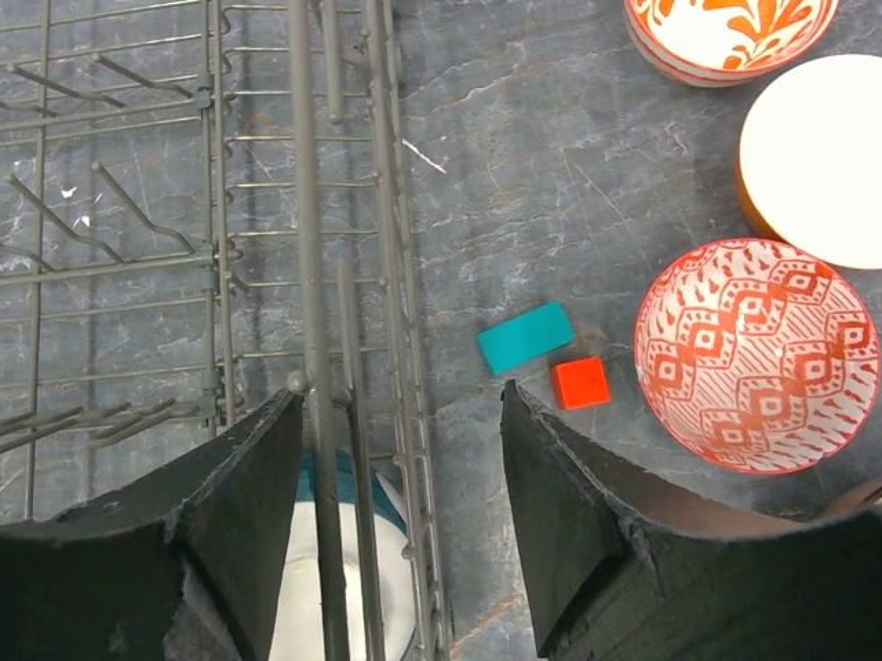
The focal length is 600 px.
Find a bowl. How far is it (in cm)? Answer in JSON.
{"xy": [757, 350], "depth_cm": 33.4}
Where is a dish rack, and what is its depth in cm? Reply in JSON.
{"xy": [104, 182], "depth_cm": 40.0}
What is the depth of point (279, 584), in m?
0.119
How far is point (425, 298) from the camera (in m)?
0.368
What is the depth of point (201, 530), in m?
0.075
